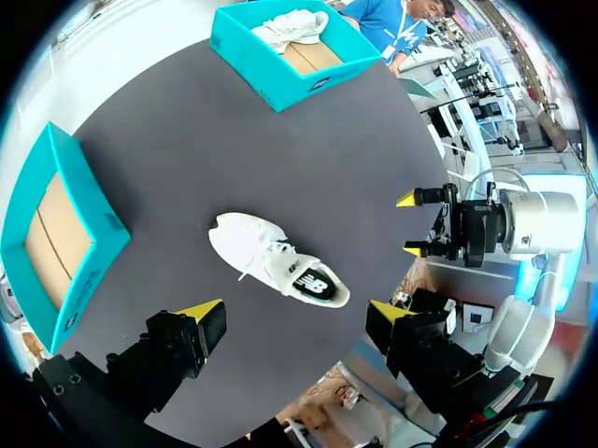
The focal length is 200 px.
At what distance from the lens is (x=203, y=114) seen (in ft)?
1.091

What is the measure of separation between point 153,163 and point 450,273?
7.694 feet

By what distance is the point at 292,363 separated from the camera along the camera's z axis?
446mm

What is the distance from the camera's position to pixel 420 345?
0.175 feet

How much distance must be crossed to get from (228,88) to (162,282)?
444mm

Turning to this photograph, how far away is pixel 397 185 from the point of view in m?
0.573

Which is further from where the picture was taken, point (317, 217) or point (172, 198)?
point (317, 217)

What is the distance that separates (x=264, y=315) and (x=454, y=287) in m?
2.169

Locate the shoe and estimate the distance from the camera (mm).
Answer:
[277,261], 320 mm

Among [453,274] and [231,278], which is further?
[453,274]

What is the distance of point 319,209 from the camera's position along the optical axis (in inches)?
17.85

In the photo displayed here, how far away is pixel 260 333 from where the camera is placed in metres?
0.406

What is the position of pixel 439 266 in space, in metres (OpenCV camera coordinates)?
(1.511, 0.401, 1.673)

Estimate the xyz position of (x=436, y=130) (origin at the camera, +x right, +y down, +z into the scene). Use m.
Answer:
(2.015, -1.422, 2.057)

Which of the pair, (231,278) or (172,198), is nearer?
(172,198)

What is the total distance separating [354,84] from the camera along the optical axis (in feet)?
1.630

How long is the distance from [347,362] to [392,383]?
0.980 feet

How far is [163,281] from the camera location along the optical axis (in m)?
0.318
